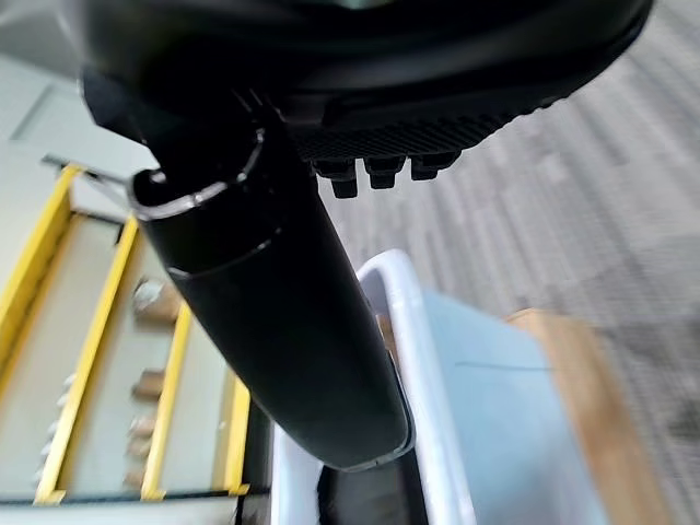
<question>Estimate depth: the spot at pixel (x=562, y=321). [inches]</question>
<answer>23 inches.</answer>
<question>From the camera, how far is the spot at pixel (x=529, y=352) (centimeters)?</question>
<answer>49 centimeters.</answer>
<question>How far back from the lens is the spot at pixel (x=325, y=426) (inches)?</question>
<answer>3 inches.</answer>
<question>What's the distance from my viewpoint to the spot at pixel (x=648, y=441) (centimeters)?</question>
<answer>51 centimeters.</answer>
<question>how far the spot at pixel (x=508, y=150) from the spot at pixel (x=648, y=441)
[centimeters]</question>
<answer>73 centimeters.</answer>
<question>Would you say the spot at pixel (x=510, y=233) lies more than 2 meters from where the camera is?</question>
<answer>Nope.</answer>
